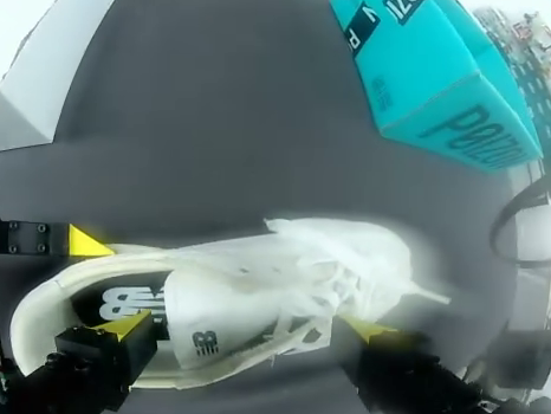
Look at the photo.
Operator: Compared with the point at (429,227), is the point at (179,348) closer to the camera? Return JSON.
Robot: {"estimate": true}
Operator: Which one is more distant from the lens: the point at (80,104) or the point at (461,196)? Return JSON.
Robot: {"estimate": "point at (461,196)"}
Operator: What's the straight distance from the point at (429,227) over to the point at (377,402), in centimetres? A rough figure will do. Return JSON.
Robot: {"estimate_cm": 29}
